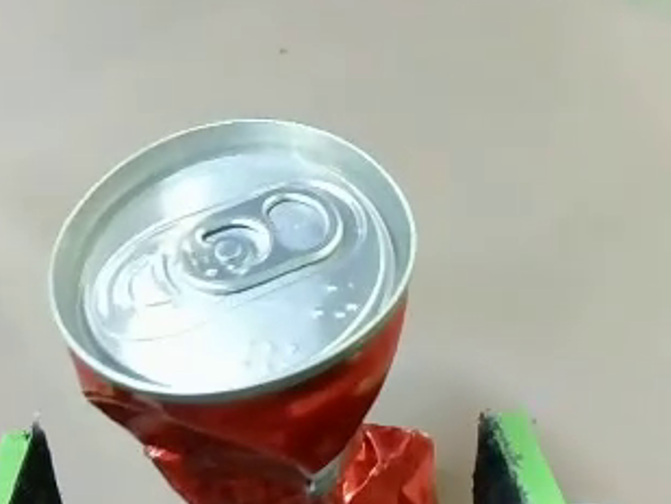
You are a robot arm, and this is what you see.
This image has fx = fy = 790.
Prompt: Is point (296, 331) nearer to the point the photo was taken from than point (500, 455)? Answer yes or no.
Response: yes

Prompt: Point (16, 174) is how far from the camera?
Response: around 12.1 inches

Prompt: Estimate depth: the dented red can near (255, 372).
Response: around 3.7 inches

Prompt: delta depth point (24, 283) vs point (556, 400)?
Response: around 2.8 inches

